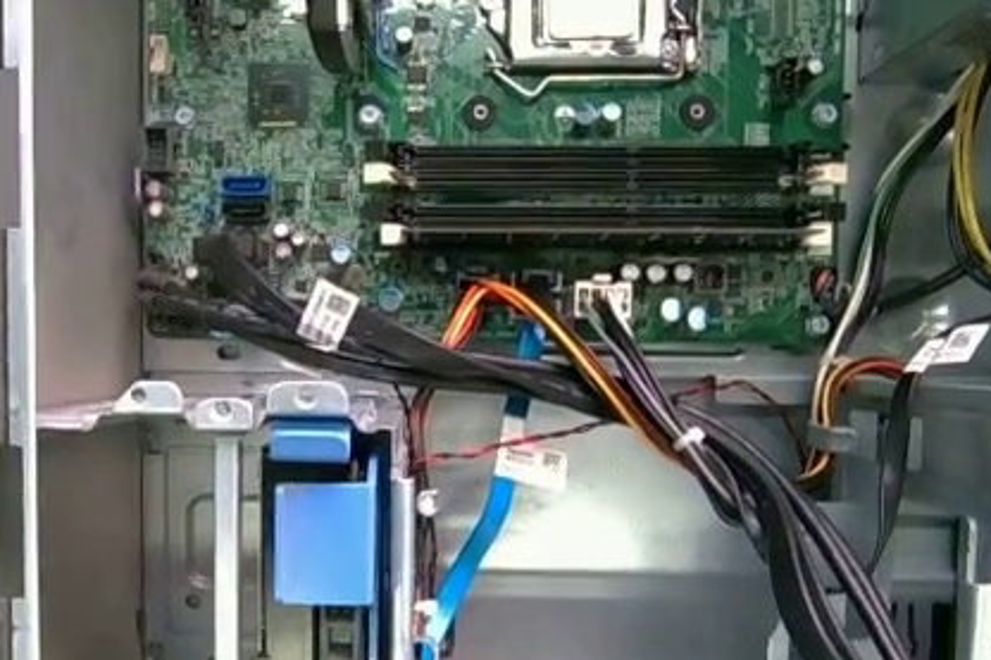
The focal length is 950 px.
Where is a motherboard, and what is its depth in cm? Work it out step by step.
Location: (532, 55)
Edge pixels: (145, 77), (843, 89)
Apparent size = sqrt((843 - 145)**2 + (89 - 77)**2) = 698 px
Actual size ~ 24.3 cm
Distance = focal length * actual size / apparent size = 950 * 24.3 / 698 = 33.1 cm
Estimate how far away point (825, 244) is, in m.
0.305
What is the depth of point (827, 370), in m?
0.314
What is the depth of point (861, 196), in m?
0.329
